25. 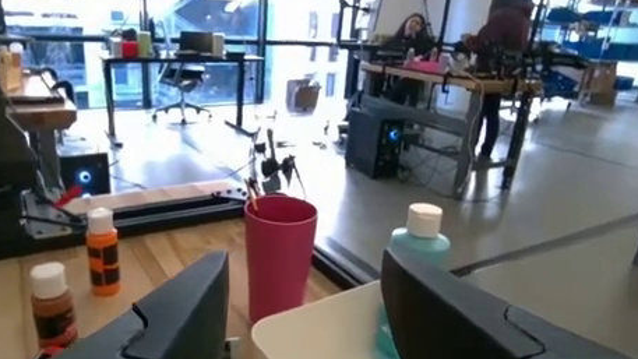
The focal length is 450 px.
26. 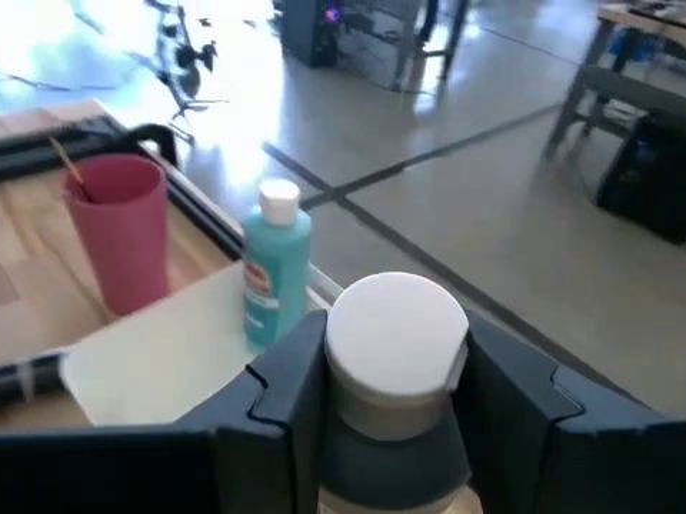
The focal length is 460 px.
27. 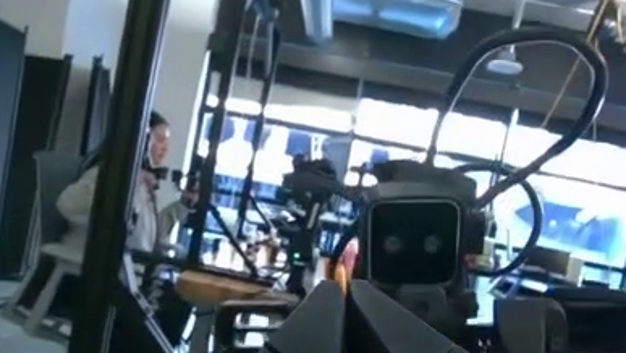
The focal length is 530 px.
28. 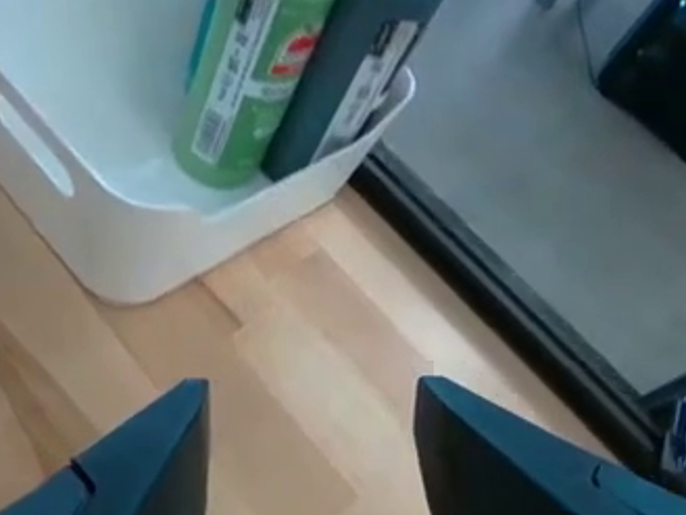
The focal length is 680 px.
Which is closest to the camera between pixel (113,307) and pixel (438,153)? pixel (113,307)
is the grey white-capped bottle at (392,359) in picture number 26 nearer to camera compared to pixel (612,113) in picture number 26 Yep.
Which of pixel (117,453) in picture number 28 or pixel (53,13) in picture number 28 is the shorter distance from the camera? pixel (117,453) in picture number 28
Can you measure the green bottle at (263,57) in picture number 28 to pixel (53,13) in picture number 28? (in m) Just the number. 0.10
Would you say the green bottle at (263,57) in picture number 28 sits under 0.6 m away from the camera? Yep.
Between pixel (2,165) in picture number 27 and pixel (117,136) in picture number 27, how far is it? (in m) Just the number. 3.12
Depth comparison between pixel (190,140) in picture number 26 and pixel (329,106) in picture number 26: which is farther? pixel (329,106) in picture number 26
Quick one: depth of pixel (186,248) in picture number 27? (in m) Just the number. 1.88
